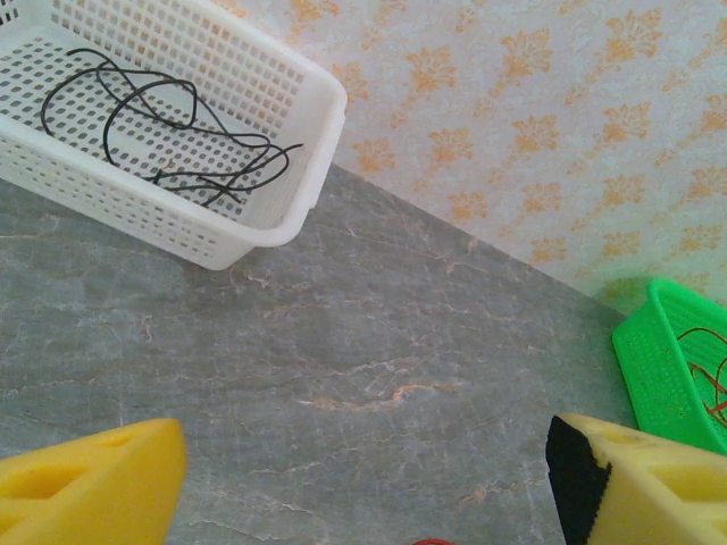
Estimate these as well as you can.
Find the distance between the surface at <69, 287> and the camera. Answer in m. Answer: It's roughly 0.332 m from the lens.
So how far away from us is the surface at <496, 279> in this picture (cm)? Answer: Approximately 59.5 cm.
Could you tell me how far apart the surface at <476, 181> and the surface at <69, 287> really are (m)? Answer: Roughly 0.452 m.
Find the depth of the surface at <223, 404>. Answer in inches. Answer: It's 13.3 in away.
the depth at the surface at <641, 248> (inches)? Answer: Looks like 24.0 in.
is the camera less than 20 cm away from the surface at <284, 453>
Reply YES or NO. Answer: NO
